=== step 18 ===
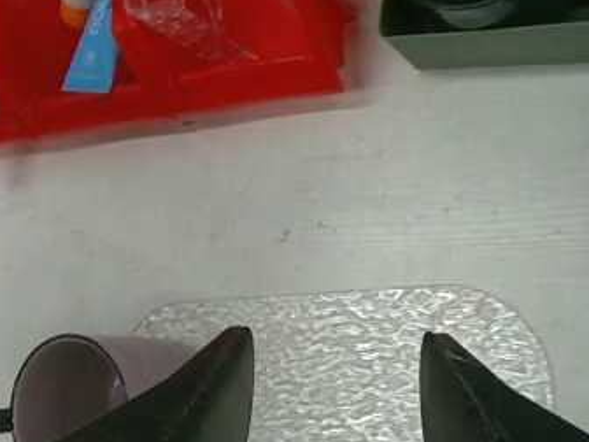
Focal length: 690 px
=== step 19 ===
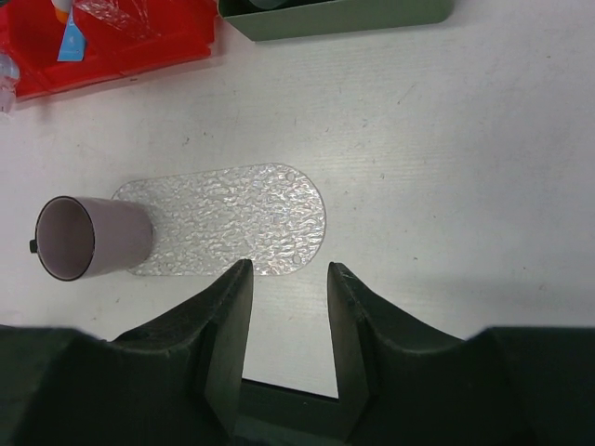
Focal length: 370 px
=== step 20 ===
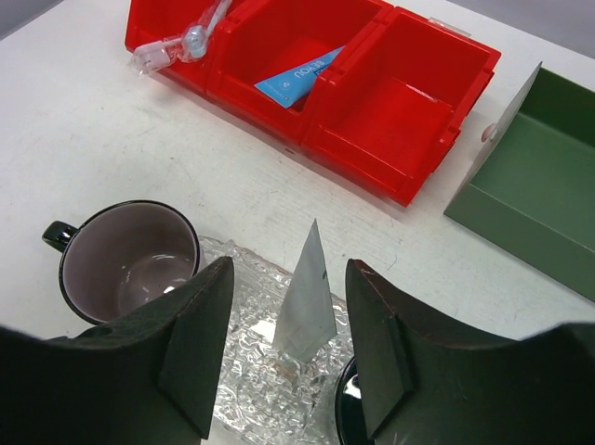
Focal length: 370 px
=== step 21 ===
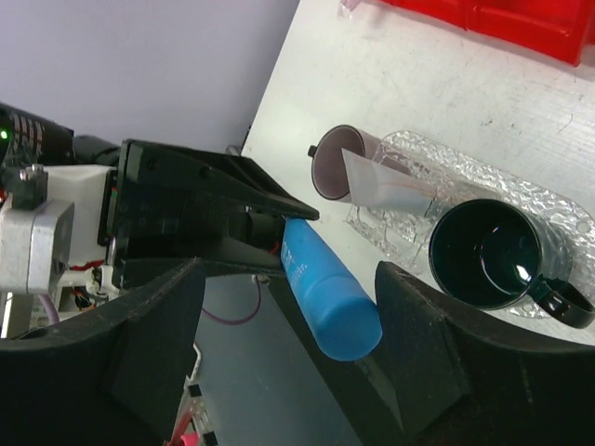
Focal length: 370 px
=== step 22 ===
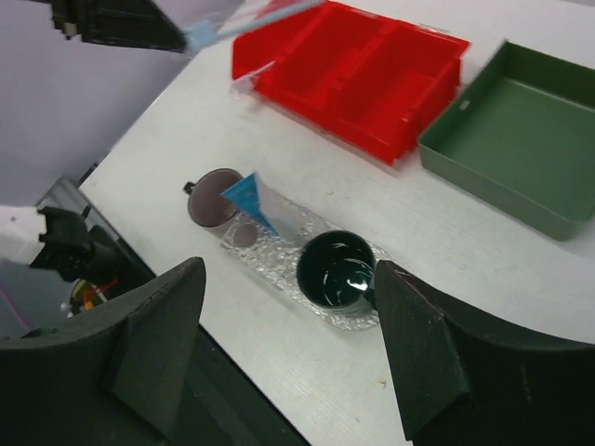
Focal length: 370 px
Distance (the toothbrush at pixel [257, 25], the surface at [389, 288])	32 centimetres.
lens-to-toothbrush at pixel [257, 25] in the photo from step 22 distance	35 centimetres.
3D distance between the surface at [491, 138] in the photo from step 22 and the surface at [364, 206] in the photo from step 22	19 centimetres.
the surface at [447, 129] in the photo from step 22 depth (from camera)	48 centimetres.
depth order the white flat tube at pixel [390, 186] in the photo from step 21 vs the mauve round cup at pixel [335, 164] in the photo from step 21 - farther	The mauve round cup.
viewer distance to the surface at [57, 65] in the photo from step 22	66 centimetres.
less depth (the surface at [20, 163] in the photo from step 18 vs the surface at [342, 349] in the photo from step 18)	The surface at [342, 349] in the photo from step 18.
